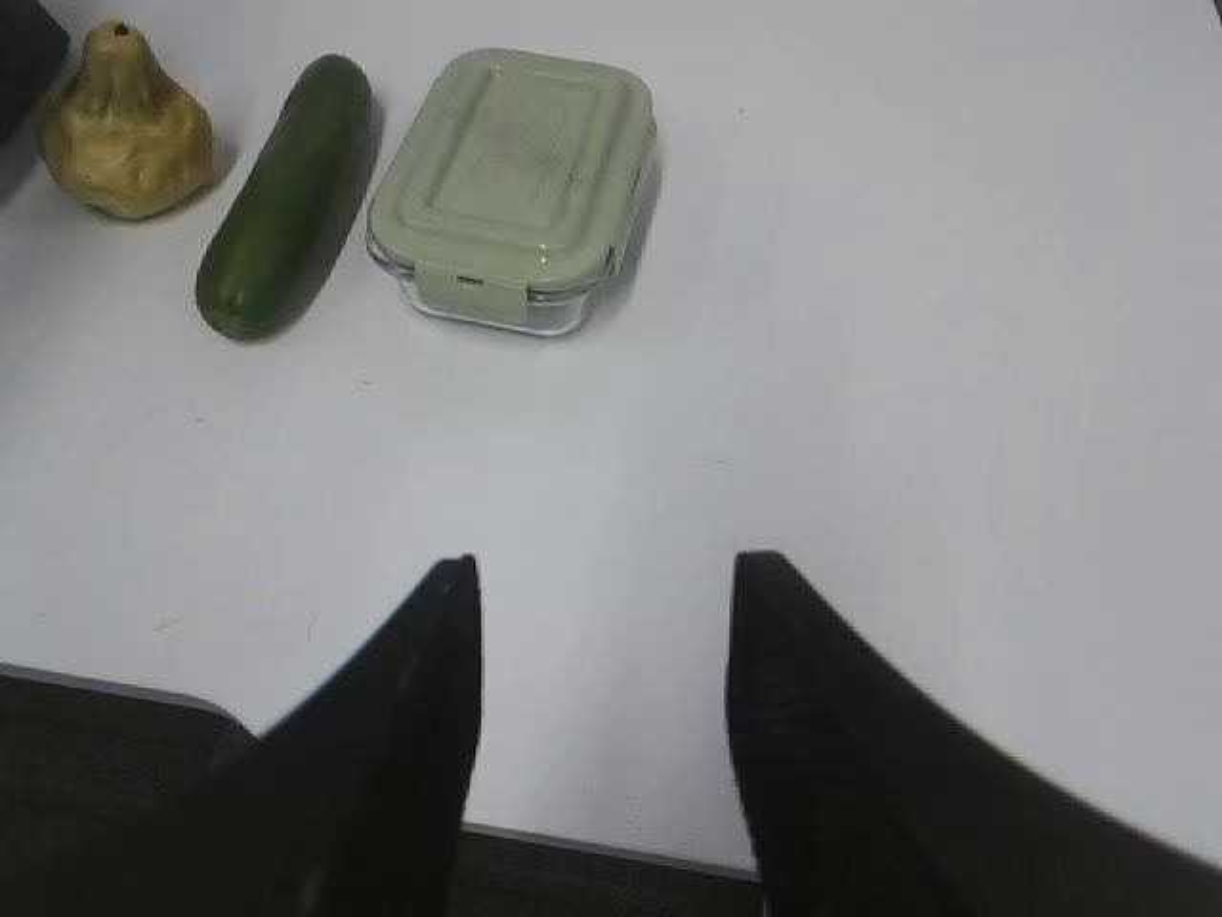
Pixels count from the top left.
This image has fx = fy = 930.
Question: Planning a pinch grasp on the pear: how wide is it?
Answer: Around 6.9 cm across.

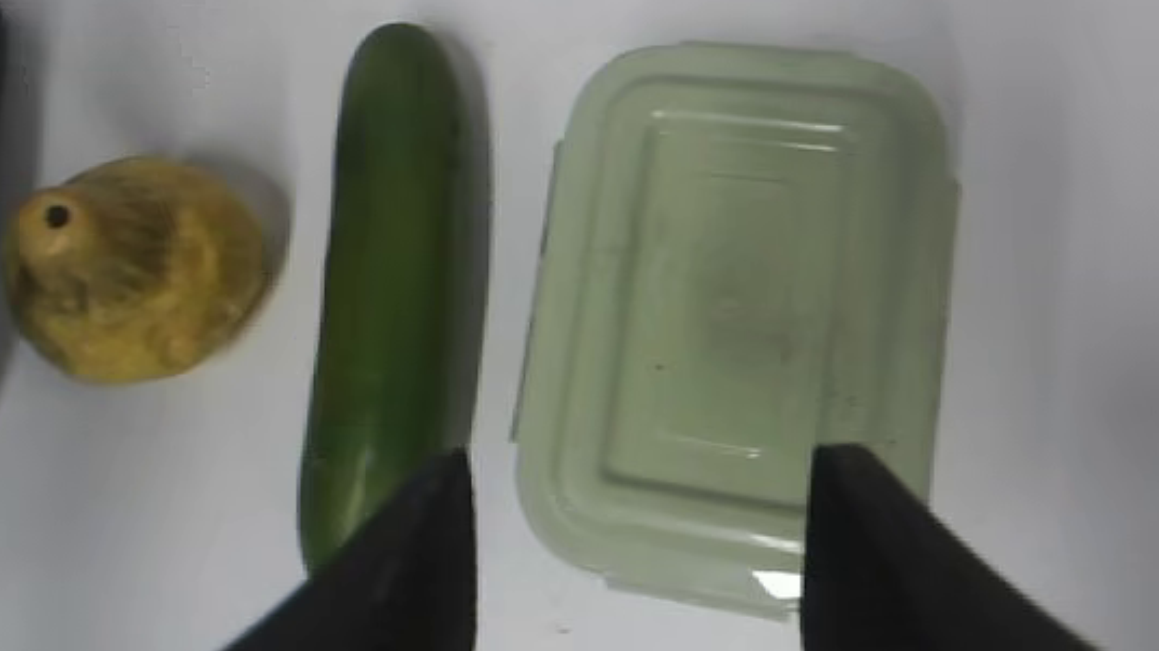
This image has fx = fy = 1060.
Question: Planning a pinch grasp on the box: how wide is it?
Answer: Around 10.6 cm across.

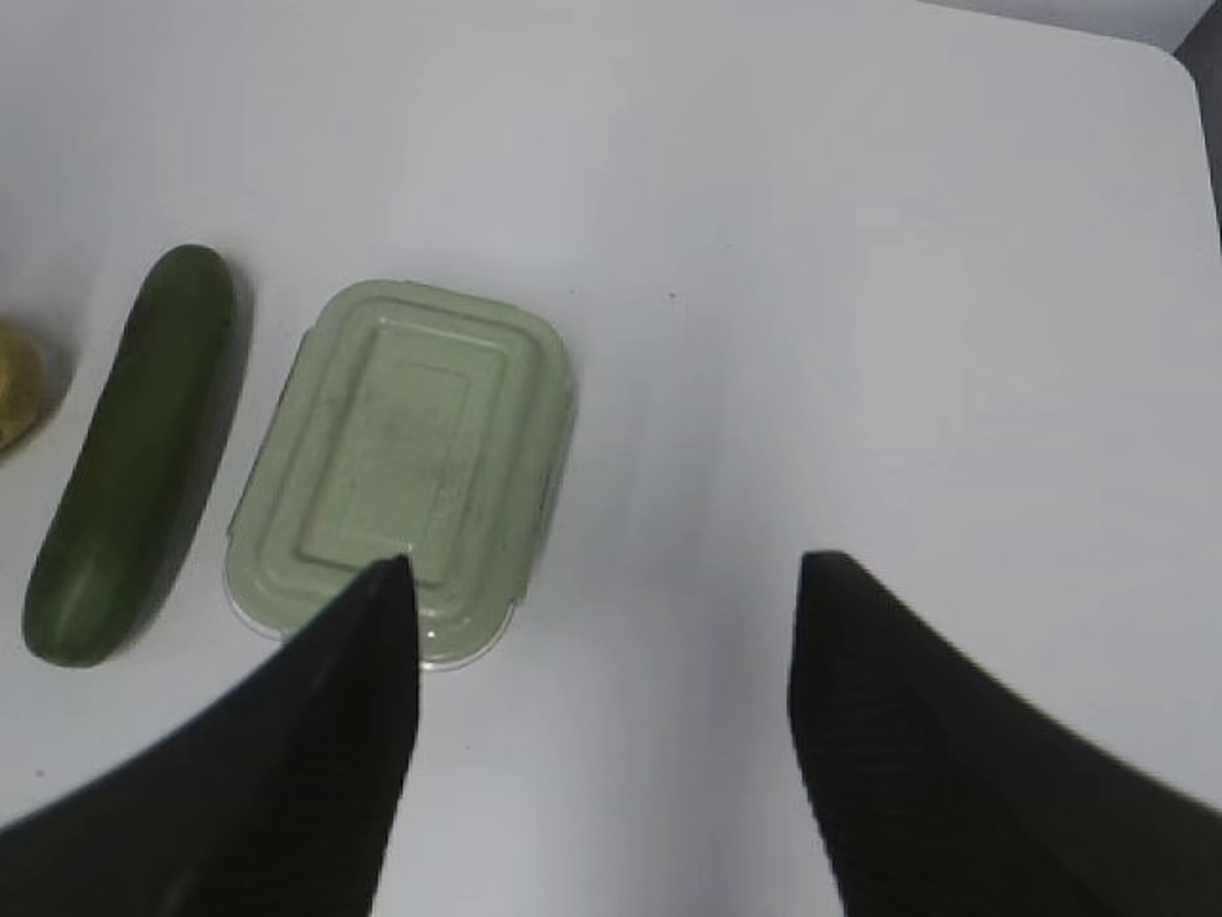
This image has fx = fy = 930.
Question: Planning a pinch grasp on the cucumber: how wide is it?
Answer: Around 5.0 cm across.

